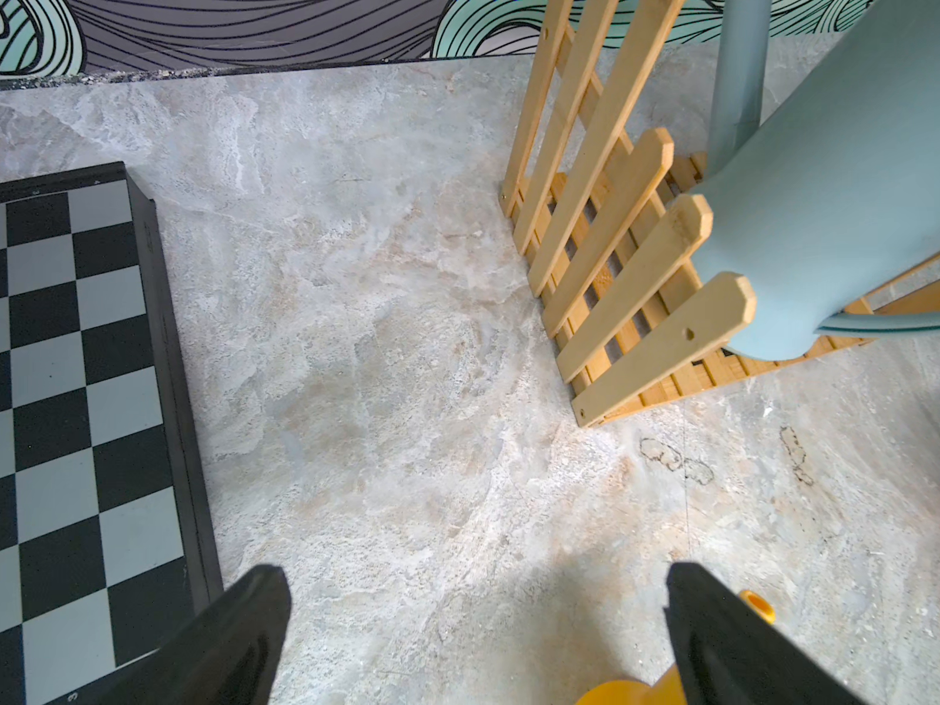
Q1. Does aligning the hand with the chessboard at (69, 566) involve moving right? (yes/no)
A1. No.

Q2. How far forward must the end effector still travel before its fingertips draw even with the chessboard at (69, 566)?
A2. 2.8 inches.

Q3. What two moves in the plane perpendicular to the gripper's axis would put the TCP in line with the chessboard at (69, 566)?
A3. Left by 8.1 inches, then down by 3.5 inches.

